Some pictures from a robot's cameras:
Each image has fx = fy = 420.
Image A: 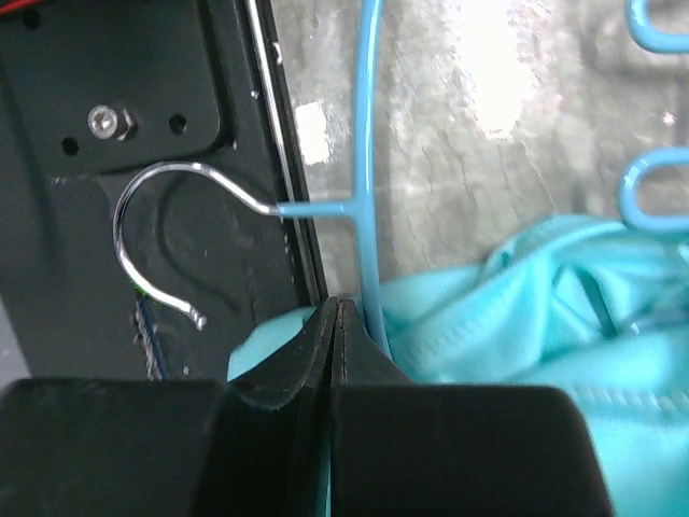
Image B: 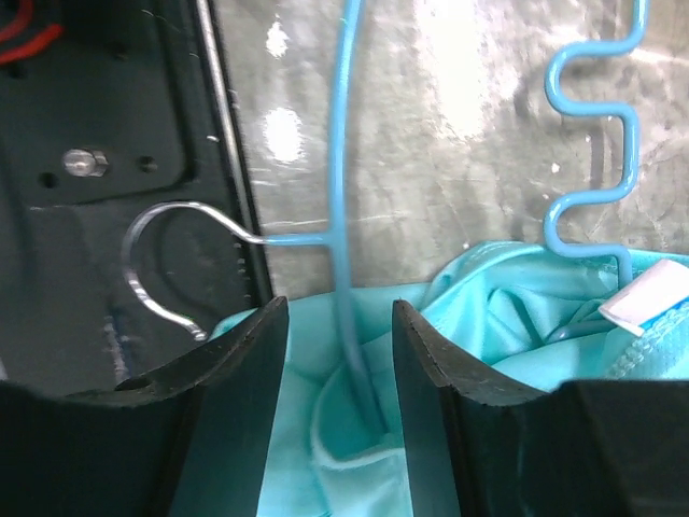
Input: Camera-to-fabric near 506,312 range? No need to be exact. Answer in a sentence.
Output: It's roughly 16 cm from the lens.
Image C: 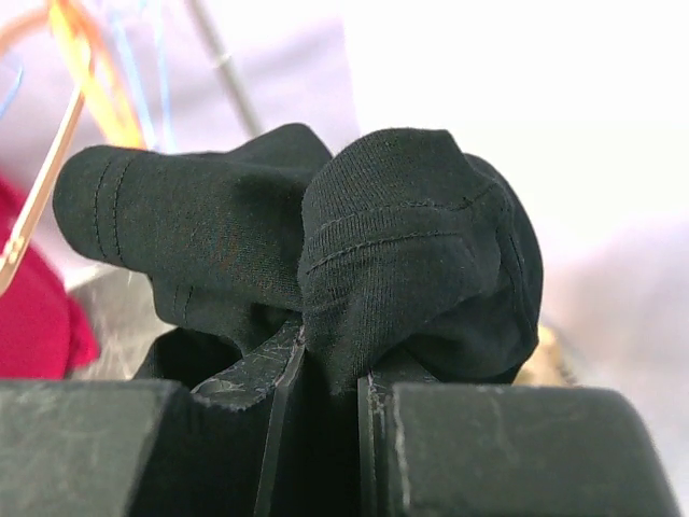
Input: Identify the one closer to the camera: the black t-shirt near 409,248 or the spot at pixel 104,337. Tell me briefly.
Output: The black t-shirt near 409,248, I think.
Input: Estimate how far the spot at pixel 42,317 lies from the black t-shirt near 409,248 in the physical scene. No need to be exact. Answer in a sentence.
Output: The distance is about 77 cm.
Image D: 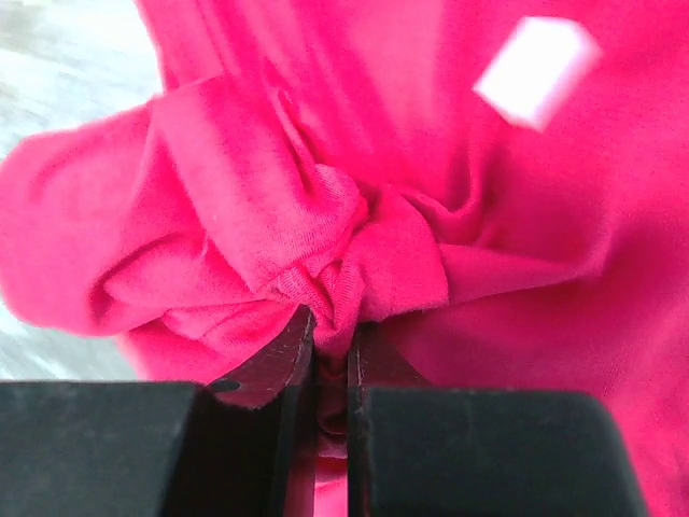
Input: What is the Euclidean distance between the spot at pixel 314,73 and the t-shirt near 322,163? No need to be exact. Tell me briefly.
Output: Estimated: 3 cm.
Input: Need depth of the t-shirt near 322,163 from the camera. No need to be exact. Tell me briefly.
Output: 14 cm.
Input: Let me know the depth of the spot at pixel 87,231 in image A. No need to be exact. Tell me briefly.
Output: Roughly 16 cm from the viewpoint.
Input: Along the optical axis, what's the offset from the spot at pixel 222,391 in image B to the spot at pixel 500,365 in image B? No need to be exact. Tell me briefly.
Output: Around 7 cm deeper.
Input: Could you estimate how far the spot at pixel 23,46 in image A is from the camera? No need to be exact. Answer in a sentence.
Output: It's roughly 14 cm from the lens.
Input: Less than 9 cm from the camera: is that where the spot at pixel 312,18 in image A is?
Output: nope
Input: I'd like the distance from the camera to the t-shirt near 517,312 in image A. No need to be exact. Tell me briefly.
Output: Maybe 13 cm.
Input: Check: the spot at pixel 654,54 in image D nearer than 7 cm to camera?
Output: nope
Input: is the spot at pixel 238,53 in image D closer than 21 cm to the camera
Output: yep
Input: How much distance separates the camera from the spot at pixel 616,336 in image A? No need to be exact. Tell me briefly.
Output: Roughly 13 cm.
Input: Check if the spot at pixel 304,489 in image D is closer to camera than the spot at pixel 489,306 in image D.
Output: yep
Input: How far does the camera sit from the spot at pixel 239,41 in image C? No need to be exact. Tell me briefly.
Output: Estimated at 64 cm.
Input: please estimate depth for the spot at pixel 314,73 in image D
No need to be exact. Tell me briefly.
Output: Close to 13 cm.
